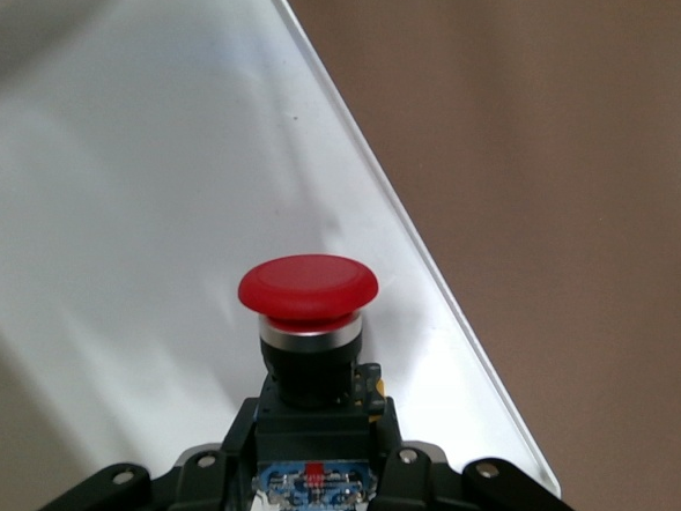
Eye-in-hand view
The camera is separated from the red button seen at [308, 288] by 12cm.
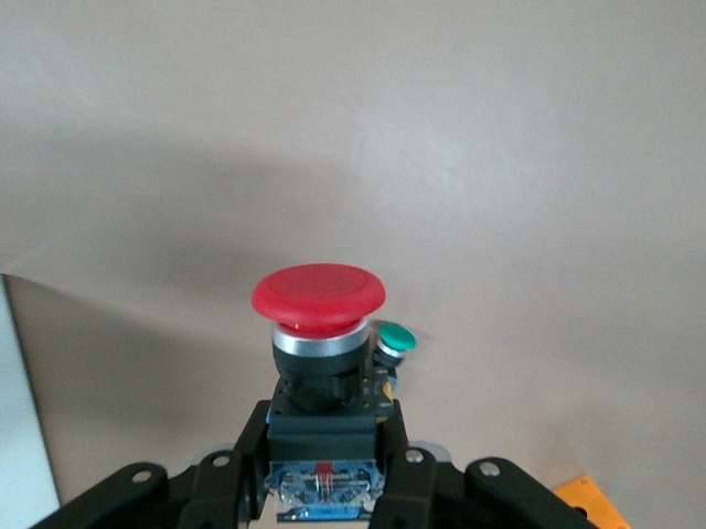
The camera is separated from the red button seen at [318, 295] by 13cm.
